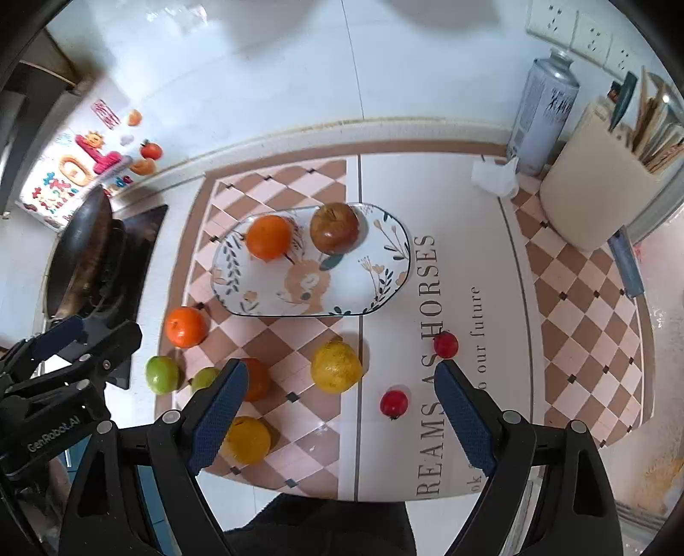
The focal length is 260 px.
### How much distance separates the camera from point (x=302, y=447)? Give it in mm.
286

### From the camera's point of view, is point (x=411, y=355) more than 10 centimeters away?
yep

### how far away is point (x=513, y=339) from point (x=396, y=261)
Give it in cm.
18.7

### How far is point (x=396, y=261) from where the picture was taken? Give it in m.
0.328

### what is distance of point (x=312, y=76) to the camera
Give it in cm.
30.7

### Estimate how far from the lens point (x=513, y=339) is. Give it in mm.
283

